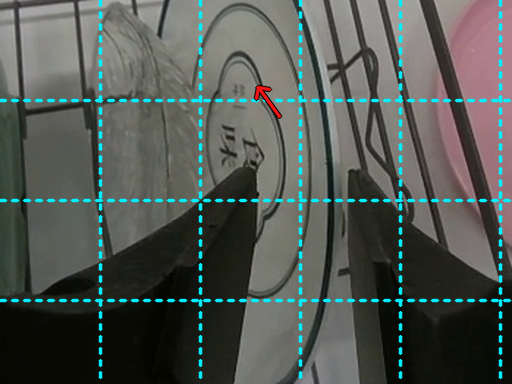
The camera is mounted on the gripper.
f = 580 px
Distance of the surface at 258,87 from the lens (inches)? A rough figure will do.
around 8 inches
